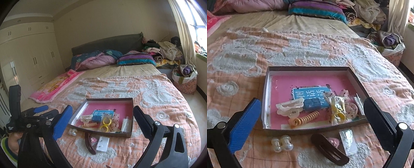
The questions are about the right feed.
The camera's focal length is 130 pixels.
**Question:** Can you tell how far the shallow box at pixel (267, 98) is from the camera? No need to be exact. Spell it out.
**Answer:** Thirty-four centimetres.

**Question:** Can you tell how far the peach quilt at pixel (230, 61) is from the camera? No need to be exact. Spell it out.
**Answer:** Forty-three centimetres.

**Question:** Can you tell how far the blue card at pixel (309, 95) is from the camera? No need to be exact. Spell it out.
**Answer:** Thirty-eight centimetres.

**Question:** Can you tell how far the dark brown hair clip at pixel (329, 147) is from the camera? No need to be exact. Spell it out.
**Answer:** Twenty-five centimetres.

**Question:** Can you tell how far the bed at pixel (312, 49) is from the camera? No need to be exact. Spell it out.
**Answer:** Sixty-one centimetres.

